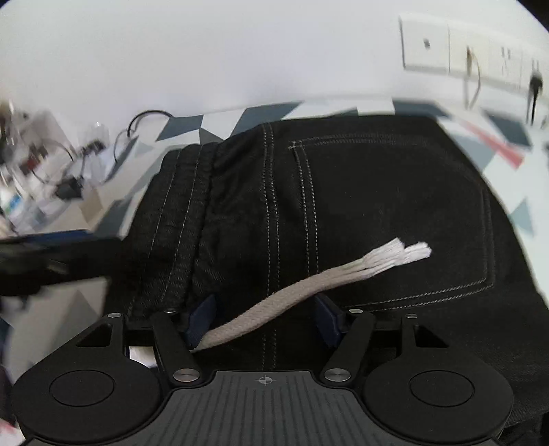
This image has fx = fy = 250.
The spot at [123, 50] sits 332 millimetres from the camera.
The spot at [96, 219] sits 276 millimetres from the camera.
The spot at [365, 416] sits 39 millimetres from the camera.
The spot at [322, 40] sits 304 millimetres from the camera.
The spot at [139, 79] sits 384 millimetres from the camera.
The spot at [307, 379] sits 55 millimetres from the camera.
